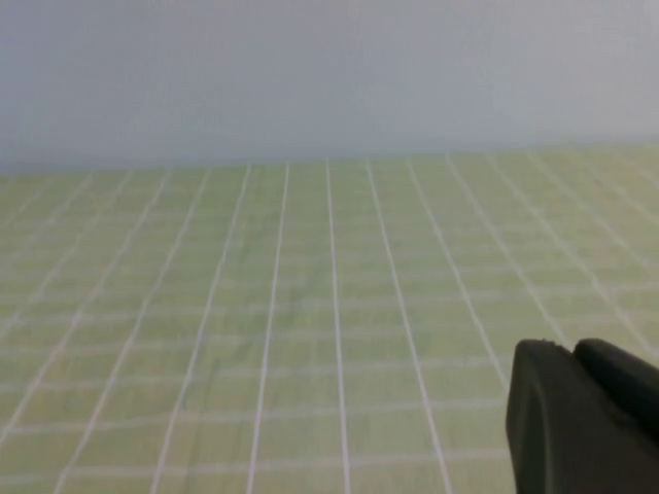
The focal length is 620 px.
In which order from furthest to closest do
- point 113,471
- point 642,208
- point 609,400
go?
point 642,208
point 113,471
point 609,400

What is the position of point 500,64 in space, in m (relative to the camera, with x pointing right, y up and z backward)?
(0.196, 0.214, -0.699)

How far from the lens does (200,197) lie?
26.11 inches

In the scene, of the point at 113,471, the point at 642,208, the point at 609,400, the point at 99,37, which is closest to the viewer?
the point at 609,400

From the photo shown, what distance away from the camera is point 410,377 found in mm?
372

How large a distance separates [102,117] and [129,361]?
395mm

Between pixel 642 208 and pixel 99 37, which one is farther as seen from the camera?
pixel 99 37

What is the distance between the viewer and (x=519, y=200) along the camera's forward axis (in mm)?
605

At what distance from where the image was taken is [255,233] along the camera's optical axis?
1.876ft

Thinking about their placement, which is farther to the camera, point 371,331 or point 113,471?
point 371,331

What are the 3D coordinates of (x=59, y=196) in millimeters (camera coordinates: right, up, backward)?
(-292, 65, -687)

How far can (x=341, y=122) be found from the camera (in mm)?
731

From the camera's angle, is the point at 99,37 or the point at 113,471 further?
the point at 99,37

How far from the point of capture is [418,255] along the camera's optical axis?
0.514m

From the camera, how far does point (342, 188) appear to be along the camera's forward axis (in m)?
0.666

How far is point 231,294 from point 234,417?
0.139 meters

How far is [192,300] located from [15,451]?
6.50 inches

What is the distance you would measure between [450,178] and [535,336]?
30.4cm

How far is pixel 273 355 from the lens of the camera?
400 mm

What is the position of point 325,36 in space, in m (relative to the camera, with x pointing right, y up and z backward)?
(0.000, 0.238, -0.679)

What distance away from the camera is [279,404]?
0.357m

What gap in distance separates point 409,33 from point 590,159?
244mm

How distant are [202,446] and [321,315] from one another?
13.8 cm
